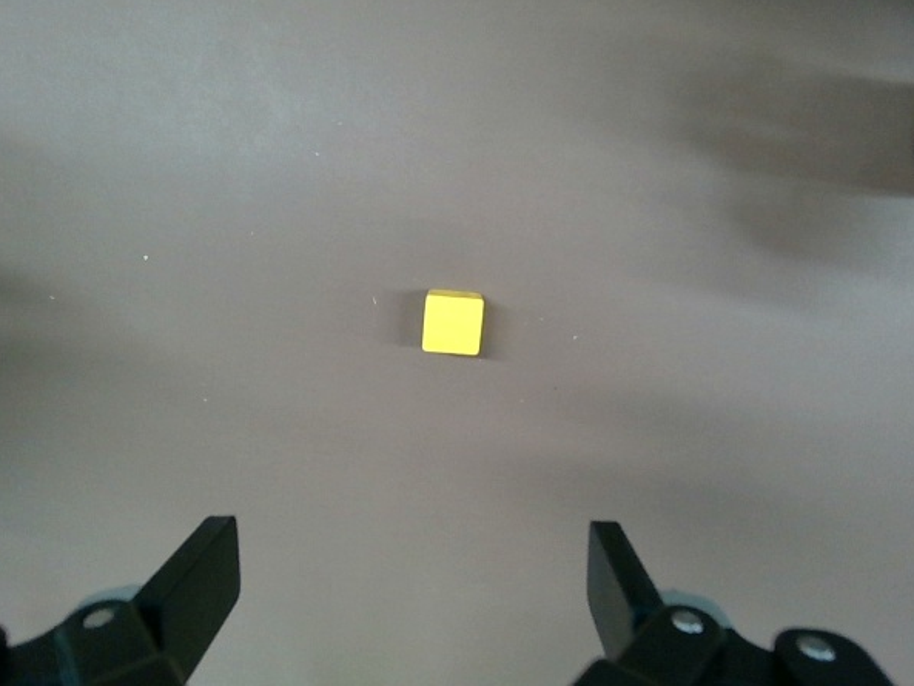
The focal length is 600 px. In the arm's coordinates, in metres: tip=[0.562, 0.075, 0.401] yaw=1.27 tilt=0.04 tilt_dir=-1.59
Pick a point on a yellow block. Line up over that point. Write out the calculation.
Yellow block: pixel (455, 322)
Where the gripper would land: (456, 335)
Gap right in the picture ≈ -0.001 m
Gap up in the picture ≈ 0.011 m
Picture right, in the arm's axes = (cos(yaw), sin(yaw)) = (cos(1.27), sin(1.27)) = (0.296, 0.955)
Picture up, in the arm's axes = (-sin(yaw), cos(yaw)) = (-0.955, 0.296)
Move = gap right × picture right + gap up × picture up = -0.001 × (0.296, 0.955) + 0.011 × (-0.955, 0.296) = (-0.011, 0.002) m
New position = tip + move = (0.562, 0.075) + (-0.011, 0.002) = (0.551, 0.077) m
Distance to move = √((-0.011)² + 0.002²) = 0.011 m
Lined up before moving (within 0.02 m)? 0.011 < 0.02, so yes
